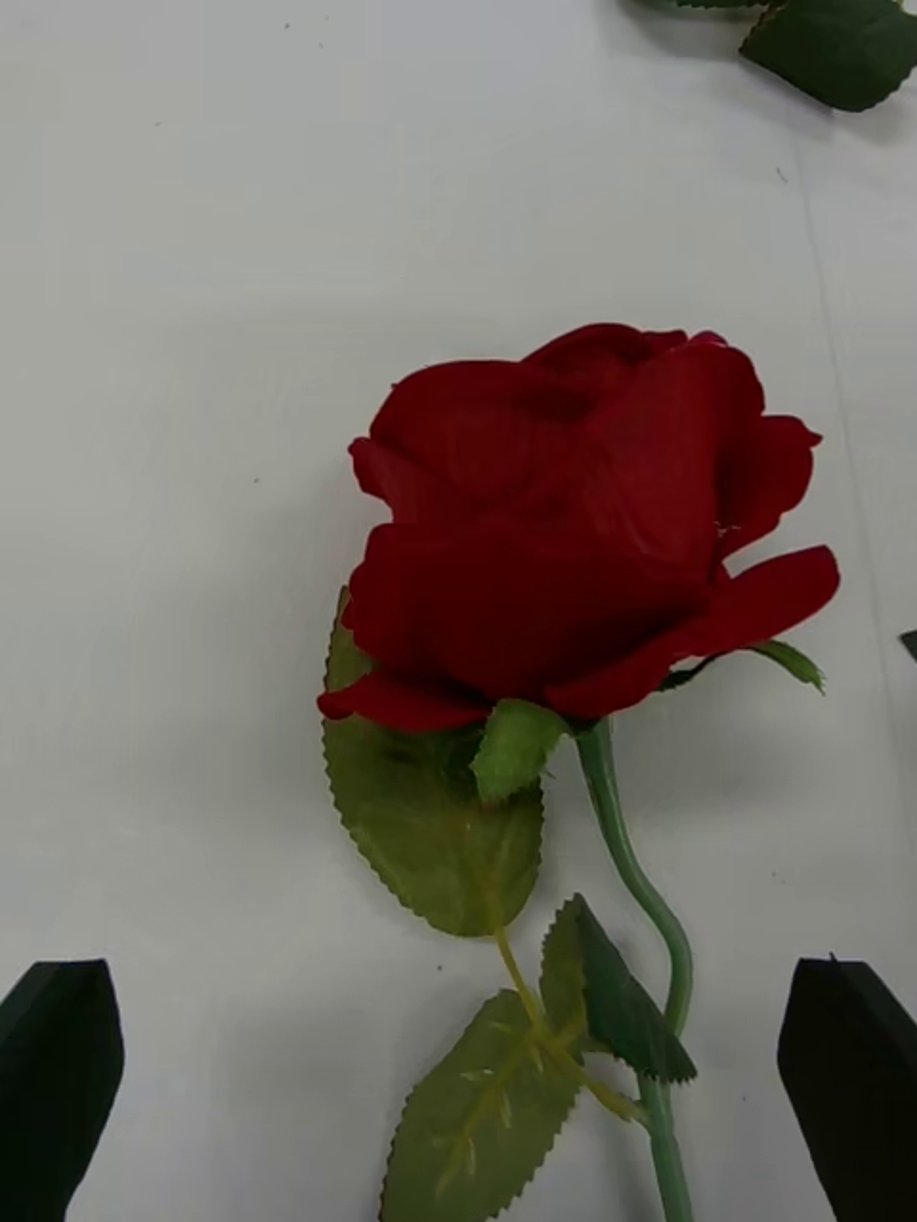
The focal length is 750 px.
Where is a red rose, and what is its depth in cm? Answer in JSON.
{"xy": [577, 524], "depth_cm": 11.0}
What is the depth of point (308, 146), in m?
0.194
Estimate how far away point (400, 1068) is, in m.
0.156
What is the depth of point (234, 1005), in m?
0.156
